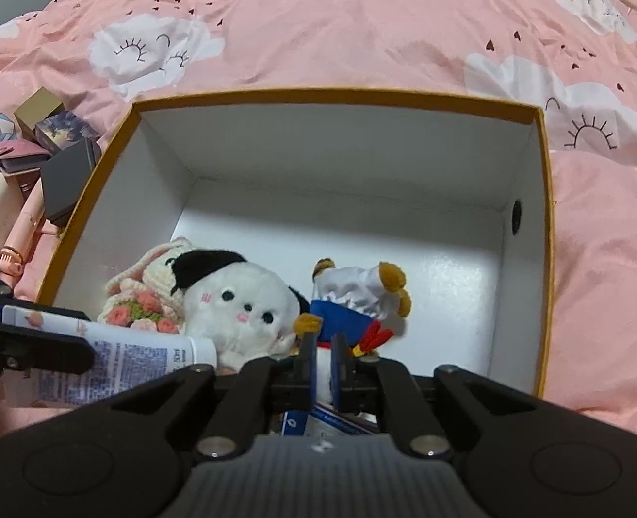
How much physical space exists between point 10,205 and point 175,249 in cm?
27.2

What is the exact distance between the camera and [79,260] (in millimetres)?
230

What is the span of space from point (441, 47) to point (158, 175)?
0.311 meters

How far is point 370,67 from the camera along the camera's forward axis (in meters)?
0.316

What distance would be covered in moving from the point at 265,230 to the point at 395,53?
0.227 metres

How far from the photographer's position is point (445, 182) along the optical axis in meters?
0.258

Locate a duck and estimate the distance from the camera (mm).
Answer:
[359,292], 217 mm

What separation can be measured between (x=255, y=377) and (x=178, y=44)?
0.534m

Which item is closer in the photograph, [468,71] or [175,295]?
[175,295]

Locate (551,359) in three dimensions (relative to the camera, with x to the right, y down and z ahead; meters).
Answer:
(0.136, 0.059, 0.176)

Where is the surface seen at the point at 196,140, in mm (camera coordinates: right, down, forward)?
(-104, -101, 287)

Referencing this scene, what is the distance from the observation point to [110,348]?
0.487 ft

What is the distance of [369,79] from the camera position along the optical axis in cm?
30.5

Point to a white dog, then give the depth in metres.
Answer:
(238,302), 0.221 metres

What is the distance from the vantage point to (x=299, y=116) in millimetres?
234

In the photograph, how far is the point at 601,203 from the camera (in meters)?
0.212

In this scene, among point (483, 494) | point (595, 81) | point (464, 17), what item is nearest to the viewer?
point (483, 494)

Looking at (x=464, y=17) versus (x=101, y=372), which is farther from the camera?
(x=464, y=17)

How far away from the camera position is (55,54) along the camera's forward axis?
403 mm
